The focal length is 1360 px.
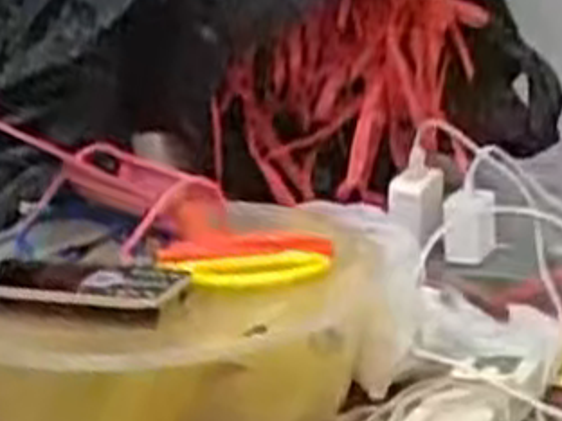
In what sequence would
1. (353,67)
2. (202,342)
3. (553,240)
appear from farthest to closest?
(353,67) → (553,240) → (202,342)

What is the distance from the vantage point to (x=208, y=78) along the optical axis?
0.975 meters

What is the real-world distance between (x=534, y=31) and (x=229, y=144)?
0.269 m

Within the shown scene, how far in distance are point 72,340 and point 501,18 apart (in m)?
0.453

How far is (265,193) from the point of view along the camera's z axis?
43.32 inches

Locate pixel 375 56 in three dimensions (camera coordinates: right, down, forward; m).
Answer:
(0.070, -0.116, 1.033)

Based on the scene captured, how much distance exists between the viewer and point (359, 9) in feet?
3.302

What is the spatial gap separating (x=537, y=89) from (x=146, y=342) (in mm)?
447

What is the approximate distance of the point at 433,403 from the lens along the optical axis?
75.9 cm

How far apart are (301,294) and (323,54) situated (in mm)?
390

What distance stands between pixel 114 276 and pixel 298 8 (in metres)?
0.388

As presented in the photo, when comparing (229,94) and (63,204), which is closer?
(63,204)

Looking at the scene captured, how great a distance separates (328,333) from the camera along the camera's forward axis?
0.744 m

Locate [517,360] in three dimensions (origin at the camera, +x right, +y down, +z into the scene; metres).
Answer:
(0.139, 0.089, 0.826)

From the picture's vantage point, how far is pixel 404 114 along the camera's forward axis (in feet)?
3.501

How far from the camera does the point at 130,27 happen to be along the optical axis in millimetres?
942

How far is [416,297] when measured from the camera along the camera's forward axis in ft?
2.763

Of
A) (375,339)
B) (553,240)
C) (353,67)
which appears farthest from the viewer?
(353,67)

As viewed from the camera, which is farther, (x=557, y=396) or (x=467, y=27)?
(x=467, y=27)

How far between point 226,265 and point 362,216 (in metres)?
0.161

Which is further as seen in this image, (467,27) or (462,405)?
(467,27)

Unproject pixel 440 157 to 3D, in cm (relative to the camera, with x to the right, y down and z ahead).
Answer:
(11.1, -3.7, 97.4)

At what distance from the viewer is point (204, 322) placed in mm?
715
